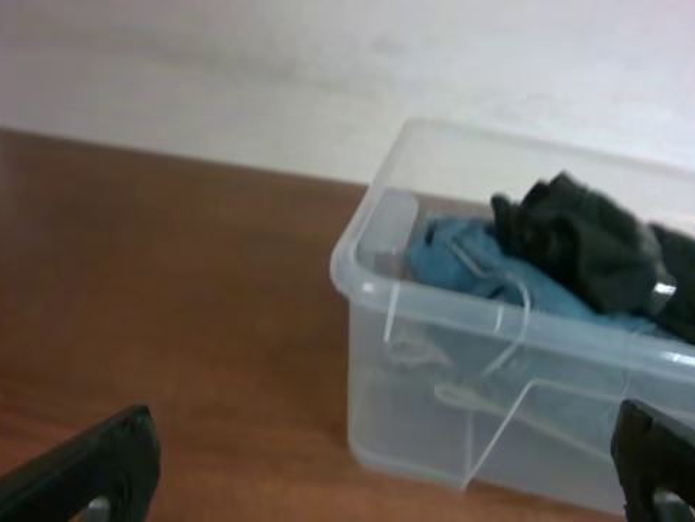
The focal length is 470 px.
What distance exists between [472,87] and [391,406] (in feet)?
1.42

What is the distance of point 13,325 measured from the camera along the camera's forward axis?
0.35 metres

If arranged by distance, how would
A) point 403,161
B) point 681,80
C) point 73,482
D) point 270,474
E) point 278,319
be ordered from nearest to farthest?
point 73,482 → point 270,474 → point 403,161 → point 278,319 → point 681,80

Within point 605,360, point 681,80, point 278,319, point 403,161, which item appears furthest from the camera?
point 681,80

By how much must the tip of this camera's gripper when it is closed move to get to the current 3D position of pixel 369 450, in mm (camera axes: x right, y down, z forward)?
(6, 75, 175)

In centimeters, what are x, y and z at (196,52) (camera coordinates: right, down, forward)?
(-17.9, -24.9, 57.8)

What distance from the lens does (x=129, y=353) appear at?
1.099ft

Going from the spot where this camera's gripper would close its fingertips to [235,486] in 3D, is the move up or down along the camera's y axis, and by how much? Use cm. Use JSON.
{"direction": "down", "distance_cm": 8.7}

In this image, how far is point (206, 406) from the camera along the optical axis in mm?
301

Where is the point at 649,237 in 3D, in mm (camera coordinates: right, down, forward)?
(180, -14, 265)

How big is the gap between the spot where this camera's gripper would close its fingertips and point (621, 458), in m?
0.05

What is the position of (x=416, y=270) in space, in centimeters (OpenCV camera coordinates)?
(4.3, 0.6, 28.5)

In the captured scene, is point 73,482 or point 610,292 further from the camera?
point 610,292

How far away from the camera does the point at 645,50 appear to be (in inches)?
19.50

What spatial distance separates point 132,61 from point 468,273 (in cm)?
53.2

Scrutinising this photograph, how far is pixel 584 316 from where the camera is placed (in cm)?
21.6

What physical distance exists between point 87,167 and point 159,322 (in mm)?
317

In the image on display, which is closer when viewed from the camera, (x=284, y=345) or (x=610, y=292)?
(x=610, y=292)

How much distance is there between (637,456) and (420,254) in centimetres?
20.6

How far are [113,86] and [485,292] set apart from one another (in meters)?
0.57

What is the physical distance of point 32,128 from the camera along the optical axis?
660 millimetres

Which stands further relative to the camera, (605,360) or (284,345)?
(284,345)

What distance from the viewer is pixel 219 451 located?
0.901ft

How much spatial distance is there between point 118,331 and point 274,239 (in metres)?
0.17

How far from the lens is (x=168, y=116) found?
623 millimetres

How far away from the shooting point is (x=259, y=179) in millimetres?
606

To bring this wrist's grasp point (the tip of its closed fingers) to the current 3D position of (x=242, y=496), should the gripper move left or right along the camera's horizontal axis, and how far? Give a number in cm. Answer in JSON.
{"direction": "left", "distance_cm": 6.3}
